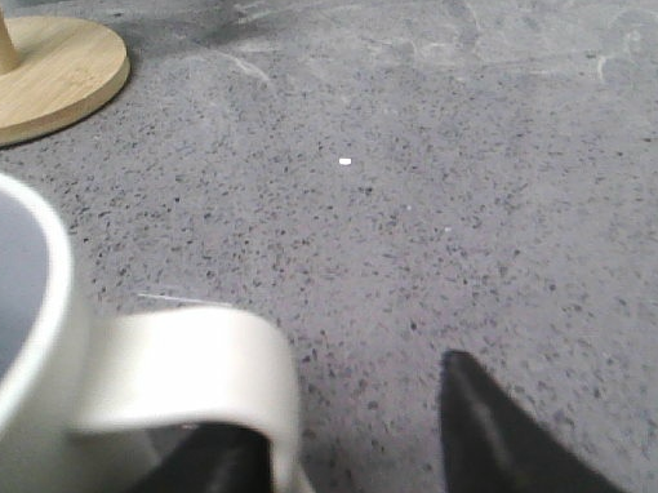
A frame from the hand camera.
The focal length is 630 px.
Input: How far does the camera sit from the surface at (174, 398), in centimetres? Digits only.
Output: 7.4
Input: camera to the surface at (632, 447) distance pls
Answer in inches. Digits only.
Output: 6.0
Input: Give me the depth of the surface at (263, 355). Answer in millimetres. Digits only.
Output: 83
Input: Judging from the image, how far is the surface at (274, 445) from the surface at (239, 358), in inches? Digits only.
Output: 0.6
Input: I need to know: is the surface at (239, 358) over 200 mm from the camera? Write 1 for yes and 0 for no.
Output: 0
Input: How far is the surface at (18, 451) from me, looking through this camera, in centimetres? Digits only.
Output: 6.7
